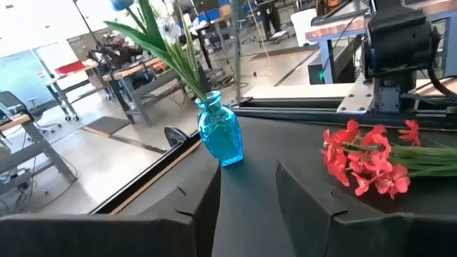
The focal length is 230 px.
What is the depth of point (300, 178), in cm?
8.2
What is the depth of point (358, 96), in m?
0.44
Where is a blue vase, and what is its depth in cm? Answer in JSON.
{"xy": [219, 130], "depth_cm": 38.3}
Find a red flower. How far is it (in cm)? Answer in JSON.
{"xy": [393, 182], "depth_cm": 24.0}
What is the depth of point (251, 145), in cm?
45.4
